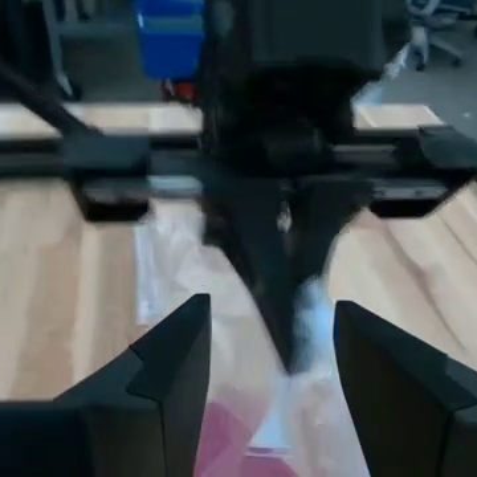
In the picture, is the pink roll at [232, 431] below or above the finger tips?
Below.
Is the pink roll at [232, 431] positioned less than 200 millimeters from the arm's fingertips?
No.
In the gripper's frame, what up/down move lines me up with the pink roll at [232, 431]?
Down 201 millimeters.
